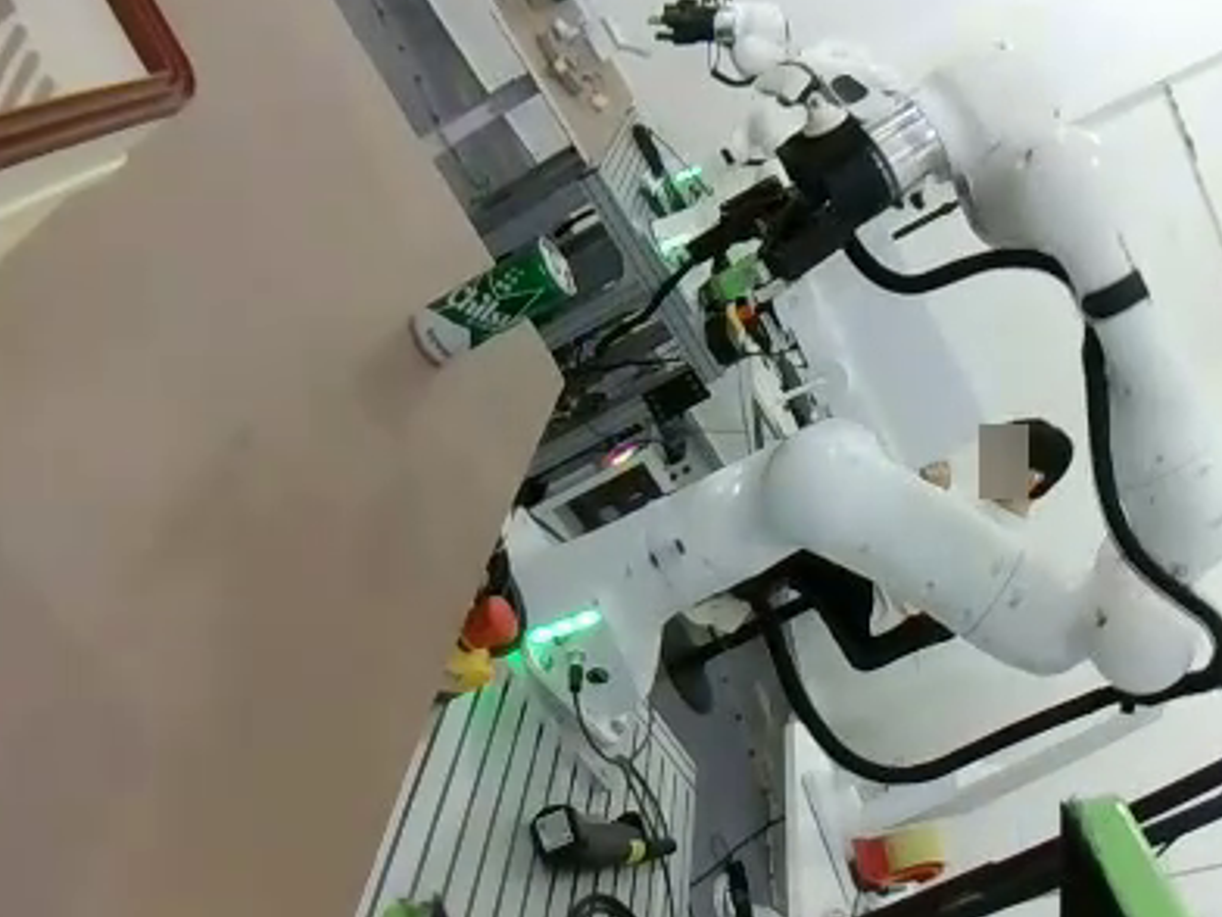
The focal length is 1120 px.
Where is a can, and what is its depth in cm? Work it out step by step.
Location: (531, 279)
Opposite edges: (416, 342), (564, 261)
Span in pixels = sqrt((564 - 416)^2 + (342 - 261)^2) = 169 px
Actual span ≈ 13.6 cm
Distance from the camera = focal length * actual span / span in pixels = 1120 * 13.6 / 169 = 90.1 cm
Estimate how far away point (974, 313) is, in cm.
417.3
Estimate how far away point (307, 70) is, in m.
0.832
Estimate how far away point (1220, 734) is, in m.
2.999
